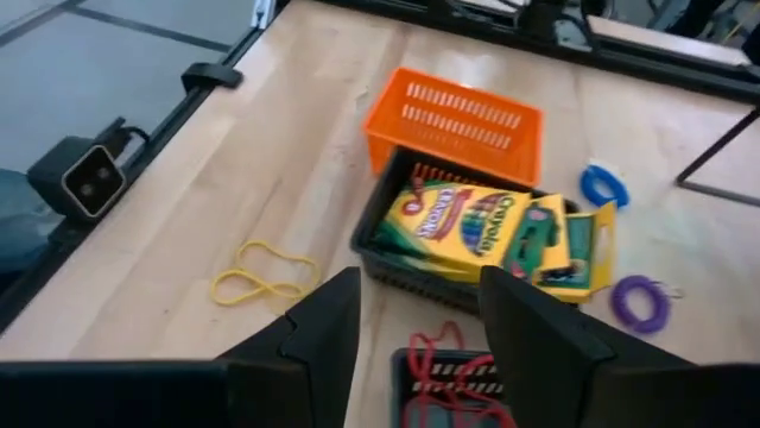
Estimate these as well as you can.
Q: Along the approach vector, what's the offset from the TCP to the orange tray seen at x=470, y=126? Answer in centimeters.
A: 31.3 cm along the approach axis.
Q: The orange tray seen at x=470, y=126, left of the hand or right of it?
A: Right!
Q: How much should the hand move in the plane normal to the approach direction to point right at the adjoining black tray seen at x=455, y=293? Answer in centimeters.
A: To center the adjoining black tray seen at x=455, y=293 on the tool axis, the gripper moves 3.9 cm to the right and 8.4 cm down.
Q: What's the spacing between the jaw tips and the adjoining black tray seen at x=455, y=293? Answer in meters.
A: The fingertips are 0.158 m from the adjoining black tray seen at x=455, y=293.
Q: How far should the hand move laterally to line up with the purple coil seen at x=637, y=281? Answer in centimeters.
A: That's 20.9 cm to the right.
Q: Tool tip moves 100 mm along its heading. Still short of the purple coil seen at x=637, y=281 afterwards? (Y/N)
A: Y.
